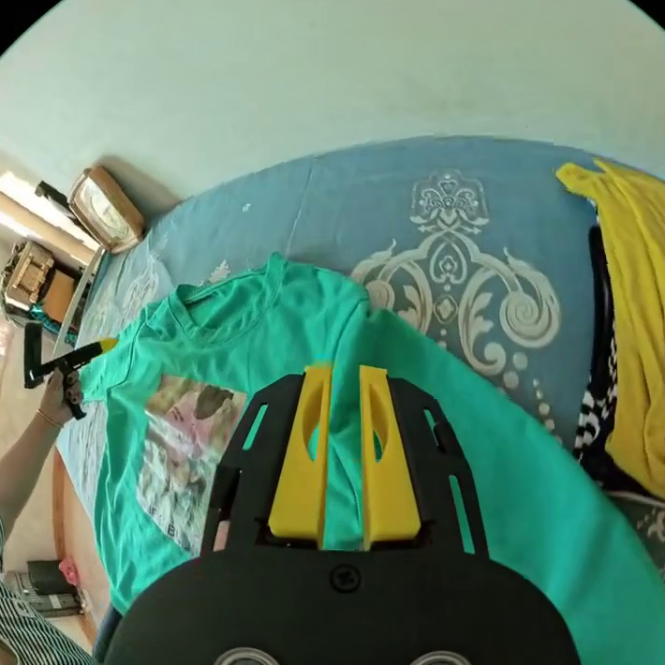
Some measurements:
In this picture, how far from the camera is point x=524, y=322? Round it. Roughly 28 cm from the viewpoint.
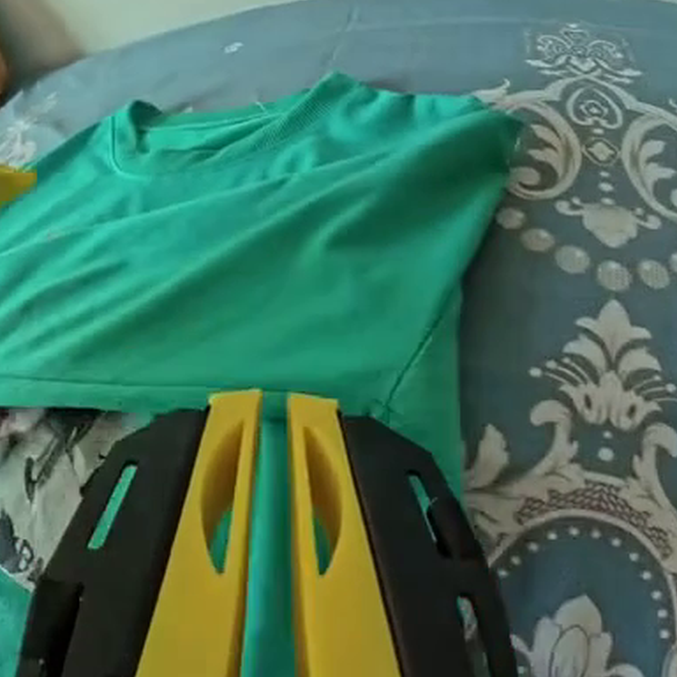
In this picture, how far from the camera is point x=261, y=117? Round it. Roughly 53 cm from the viewpoint.
